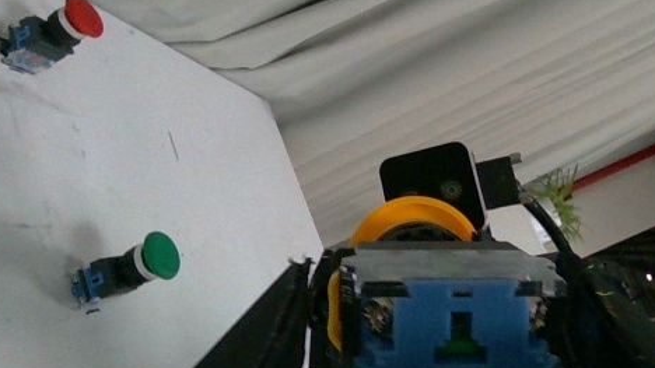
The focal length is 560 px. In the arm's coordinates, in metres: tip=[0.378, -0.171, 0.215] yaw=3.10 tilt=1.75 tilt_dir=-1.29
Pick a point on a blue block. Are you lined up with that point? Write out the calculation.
Blue block: pixel (454, 364)
Where the gripper would land if lowered straight down: (433, 264)
Gap right in the picture ≈ 0.011 m
Gap up in the picture ≈ -0.016 m
Picture right, in the arm's axes = (cos(yaw), sin(yaw)) = (cos(3.10), sin(3.10)) = (-0.999, 0.042)
Picture up, in the arm's axes = (-sin(yaw), cos(yaw)) = (-0.042, -0.999)
Move = gap right × picture right + gap up × picture up = 0.011 × (-0.999, 0.042) + (-0.016) × (-0.042, -0.999) = (-0.010, 0.016) m
Goal = tip + move = (0.378, -0.171) + (-0.010, 0.016) = (0.368, -0.155) m
Distance to move = √((-0.010)² + 0.016²) = 0.019 m
Lined up (within 0.02 m)? 0.019 < 0.02, so yes
